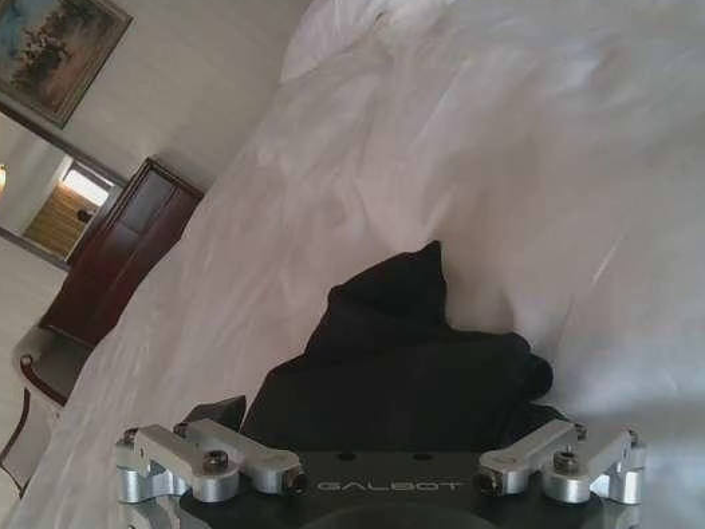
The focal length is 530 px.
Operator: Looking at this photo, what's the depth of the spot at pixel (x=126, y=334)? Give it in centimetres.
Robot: 121.5 cm
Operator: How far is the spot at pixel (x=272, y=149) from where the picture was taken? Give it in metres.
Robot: 0.925 m
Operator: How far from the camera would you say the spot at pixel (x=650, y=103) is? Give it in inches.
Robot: 8.6 in
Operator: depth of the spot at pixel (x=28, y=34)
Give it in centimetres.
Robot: 306.1 cm
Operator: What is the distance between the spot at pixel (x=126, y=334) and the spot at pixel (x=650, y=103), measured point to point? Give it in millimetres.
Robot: 1214 mm
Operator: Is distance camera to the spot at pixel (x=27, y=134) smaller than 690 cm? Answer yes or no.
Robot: yes
